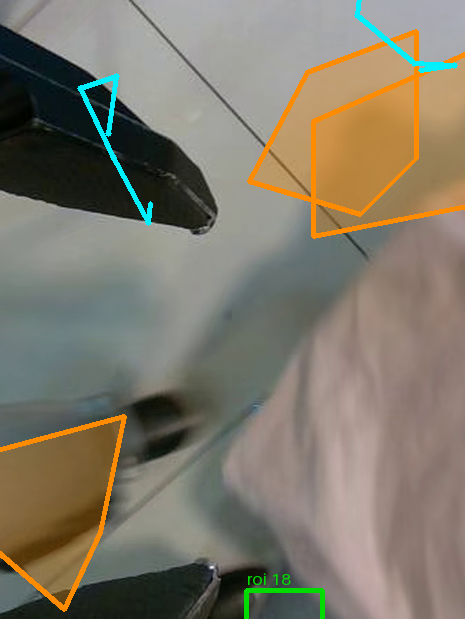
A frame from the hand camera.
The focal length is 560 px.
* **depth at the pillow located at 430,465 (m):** 0.21
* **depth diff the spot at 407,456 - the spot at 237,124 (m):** -0.48
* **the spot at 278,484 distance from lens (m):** 0.24
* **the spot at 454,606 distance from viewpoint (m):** 0.19
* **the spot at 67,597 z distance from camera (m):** 0.10
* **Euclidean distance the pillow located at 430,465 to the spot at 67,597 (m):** 0.15
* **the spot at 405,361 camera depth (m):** 0.23
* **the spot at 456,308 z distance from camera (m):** 0.22
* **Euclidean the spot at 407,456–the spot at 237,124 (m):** 0.56
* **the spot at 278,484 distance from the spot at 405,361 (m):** 0.08
